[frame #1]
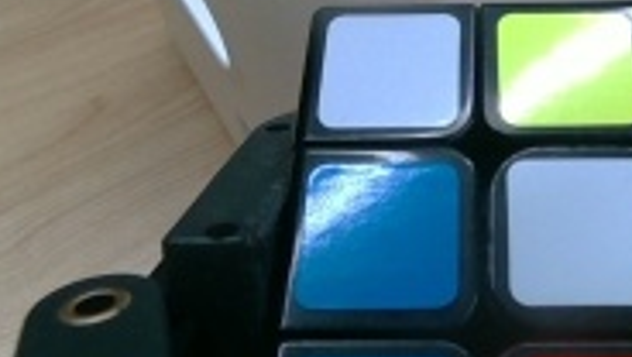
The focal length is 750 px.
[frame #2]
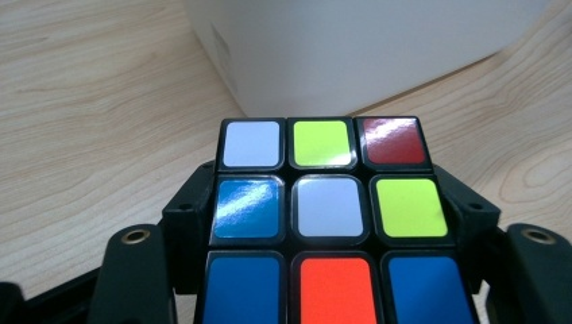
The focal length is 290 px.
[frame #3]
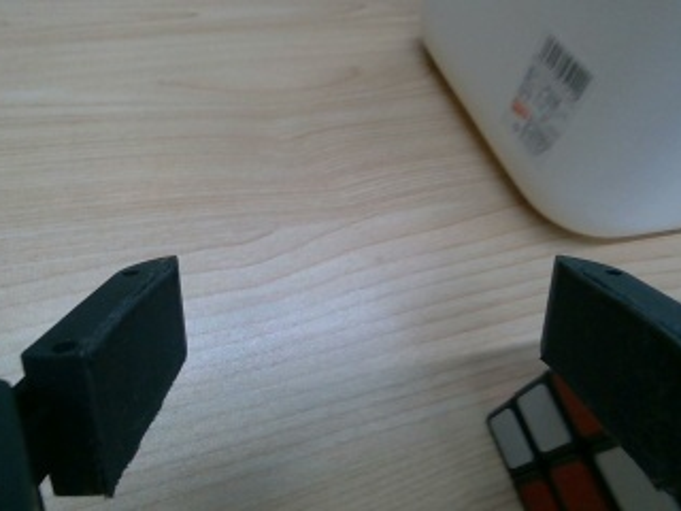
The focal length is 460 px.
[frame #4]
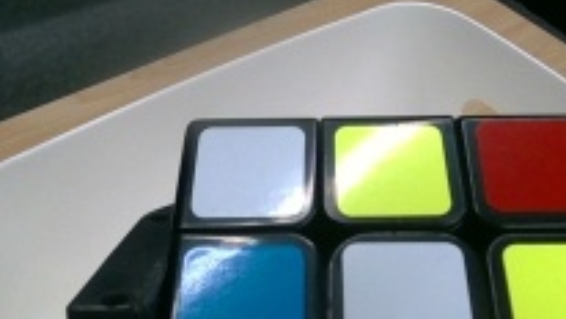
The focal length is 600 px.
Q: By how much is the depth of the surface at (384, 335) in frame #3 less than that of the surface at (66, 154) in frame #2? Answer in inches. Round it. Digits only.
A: 1
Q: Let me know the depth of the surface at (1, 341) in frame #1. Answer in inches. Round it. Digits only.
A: 10
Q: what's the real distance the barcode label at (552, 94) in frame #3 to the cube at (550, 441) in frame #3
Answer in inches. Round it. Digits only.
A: 4
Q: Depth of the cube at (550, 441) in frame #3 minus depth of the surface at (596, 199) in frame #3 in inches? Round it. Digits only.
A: -2
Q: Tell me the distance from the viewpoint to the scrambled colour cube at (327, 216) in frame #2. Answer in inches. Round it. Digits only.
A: 3
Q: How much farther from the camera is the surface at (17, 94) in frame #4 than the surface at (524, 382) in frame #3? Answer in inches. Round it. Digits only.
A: 48
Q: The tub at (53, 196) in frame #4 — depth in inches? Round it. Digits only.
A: 9
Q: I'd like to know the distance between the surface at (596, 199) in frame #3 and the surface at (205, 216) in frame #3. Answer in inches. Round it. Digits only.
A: 6
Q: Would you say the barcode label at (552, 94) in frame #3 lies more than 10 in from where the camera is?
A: Nope
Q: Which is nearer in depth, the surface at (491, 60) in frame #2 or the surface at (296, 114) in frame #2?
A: surface at (296, 114) in frame #2
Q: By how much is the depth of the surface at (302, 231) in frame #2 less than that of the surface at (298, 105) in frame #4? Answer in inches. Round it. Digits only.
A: 9
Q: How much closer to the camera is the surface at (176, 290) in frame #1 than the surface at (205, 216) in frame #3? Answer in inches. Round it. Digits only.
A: 4
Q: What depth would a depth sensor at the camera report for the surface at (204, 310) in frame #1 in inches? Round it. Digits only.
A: 3
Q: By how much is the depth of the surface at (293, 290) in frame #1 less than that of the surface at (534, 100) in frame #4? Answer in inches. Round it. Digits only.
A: 8
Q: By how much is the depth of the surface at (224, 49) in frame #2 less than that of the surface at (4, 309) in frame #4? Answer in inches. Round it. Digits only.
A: 3
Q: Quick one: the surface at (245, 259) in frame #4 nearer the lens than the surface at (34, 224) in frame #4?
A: Yep
